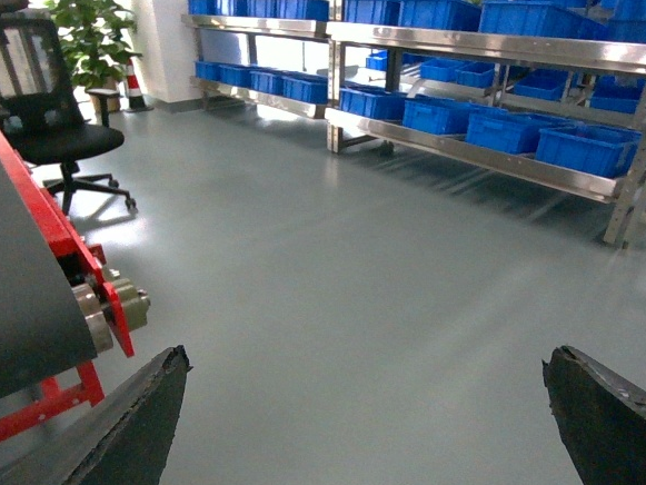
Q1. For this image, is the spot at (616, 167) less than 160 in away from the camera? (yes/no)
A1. Yes.

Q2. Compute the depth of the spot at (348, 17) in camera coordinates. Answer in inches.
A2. Roughly 113 in.

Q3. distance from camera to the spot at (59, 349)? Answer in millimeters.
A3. Roughly 467 mm.

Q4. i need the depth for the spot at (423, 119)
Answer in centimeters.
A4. Roughly 271 cm.

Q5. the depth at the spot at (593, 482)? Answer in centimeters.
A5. Roughly 8 cm.

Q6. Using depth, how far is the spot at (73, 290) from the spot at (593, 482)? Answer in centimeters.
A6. Roughly 54 cm.

